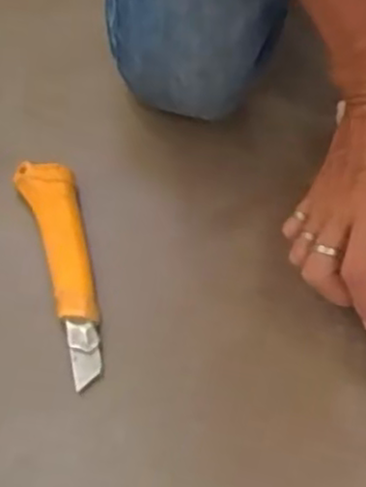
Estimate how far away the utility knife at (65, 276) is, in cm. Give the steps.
Edge pixels: (38, 162), (100, 376)
True size across the line of sight: about 15.1 cm
Apparent size = sqrt((100 - 38)^2 + (376 - 162)^2) = 223 px
Focal length: about 730 px
Depth = focal length * true size / apparent size = 730 * 15.1 / 223 = 49.4 cm
